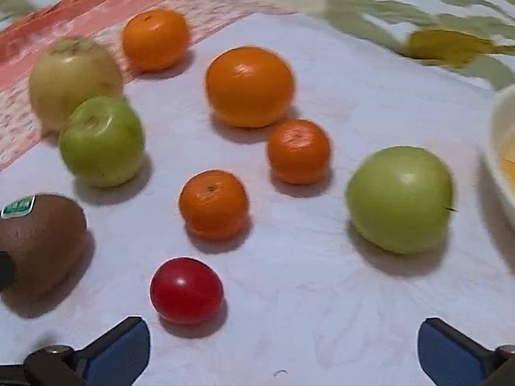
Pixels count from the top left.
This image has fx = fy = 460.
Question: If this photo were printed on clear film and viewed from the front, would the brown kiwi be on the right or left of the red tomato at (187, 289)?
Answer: left

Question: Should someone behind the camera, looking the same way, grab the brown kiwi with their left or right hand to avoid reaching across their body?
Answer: left

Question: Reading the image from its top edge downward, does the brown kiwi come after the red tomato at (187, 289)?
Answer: no

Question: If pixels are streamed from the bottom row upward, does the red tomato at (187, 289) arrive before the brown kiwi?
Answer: yes

